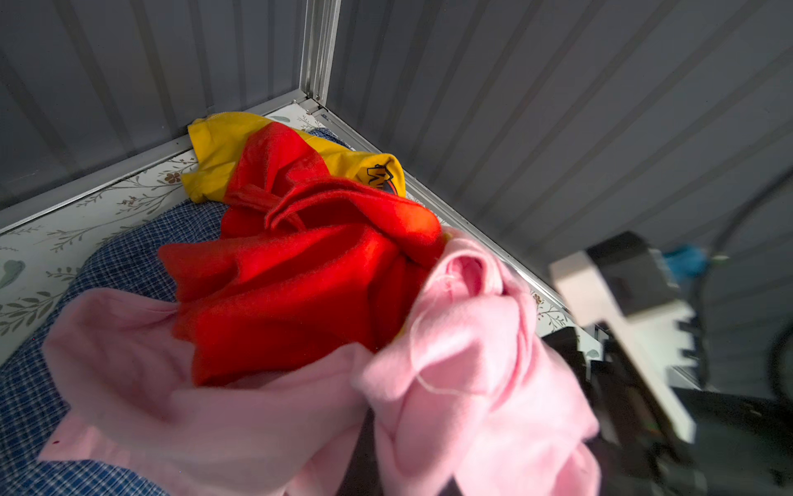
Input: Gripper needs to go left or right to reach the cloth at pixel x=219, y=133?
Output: Left.
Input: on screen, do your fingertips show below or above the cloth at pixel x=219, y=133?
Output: Below.
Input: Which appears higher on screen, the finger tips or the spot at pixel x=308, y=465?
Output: The finger tips.
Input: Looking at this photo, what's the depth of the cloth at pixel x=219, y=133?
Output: 35 centimeters.
